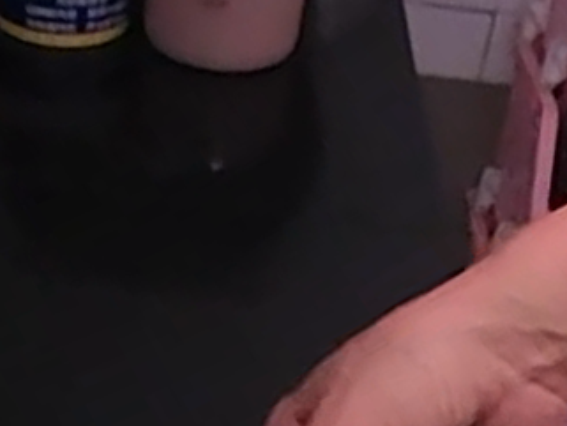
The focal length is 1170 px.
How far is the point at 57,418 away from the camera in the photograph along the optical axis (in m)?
1.36

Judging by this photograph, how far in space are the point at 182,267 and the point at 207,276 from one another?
0.04m

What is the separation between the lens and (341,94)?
1.35 metres

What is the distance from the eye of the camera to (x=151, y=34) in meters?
1.04

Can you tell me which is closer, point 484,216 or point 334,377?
point 334,377

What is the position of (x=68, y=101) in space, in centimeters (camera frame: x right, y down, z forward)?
(-19.1, -9.9, 102.9)

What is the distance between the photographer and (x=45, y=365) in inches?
52.27

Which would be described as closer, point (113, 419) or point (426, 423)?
point (426, 423)

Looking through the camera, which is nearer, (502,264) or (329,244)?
(502,264)

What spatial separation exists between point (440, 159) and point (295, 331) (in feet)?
0.92

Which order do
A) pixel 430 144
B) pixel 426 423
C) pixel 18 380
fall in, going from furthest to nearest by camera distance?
pixel 430 144
pixel 18 380
pixel 426 423

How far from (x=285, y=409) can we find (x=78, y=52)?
0.69 meters

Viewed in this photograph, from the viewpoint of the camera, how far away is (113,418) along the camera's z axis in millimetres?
1418

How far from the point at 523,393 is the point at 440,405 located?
2.9 cm

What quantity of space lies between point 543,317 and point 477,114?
1104mm

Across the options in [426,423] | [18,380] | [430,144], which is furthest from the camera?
[430,144]

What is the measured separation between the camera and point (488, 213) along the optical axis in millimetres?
1501

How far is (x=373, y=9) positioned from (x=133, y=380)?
524 mm

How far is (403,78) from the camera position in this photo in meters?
1.39

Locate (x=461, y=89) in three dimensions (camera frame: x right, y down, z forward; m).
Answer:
(0.213, -0.149, 1.433)

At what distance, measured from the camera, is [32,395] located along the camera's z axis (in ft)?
4.35

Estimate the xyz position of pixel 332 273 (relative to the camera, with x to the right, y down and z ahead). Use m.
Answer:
(0.060, 0.074, 1.467)

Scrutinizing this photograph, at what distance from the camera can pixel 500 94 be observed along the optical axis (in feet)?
4.80
